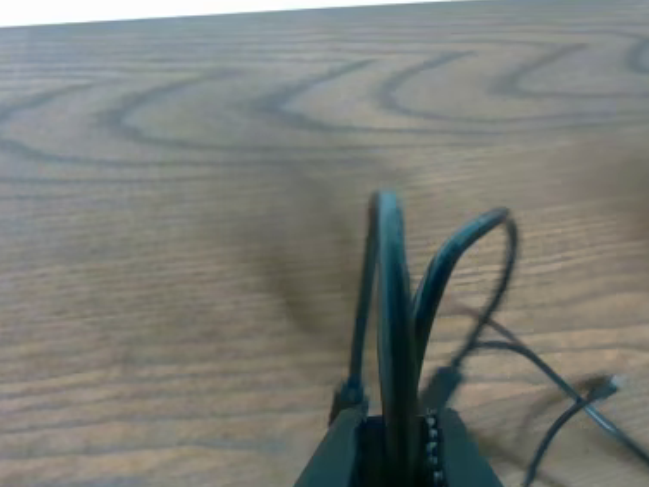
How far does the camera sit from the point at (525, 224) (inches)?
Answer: Close to 15.7 inches.
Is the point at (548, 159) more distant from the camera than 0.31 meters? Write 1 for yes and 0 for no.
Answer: 1
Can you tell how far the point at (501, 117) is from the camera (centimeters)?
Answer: Estimated at 44.1 centimeters.
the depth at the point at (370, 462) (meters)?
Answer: Close to 0.085 meters.
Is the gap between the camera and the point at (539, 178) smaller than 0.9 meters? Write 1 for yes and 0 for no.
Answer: 1
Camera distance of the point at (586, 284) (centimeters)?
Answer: Around 37.9 centimeters.
